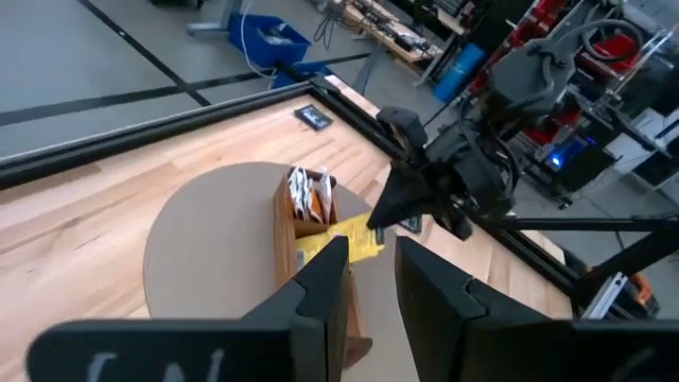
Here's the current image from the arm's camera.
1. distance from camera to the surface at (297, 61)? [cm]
275.3 centimetres.
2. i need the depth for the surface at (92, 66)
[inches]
70.3 inches.
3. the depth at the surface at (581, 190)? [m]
3.737 metres.
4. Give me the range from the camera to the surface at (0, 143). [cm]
127.0 centimetres.
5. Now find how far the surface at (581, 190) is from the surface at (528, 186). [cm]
68.7 centimetres.
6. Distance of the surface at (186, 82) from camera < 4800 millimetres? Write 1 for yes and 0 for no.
1
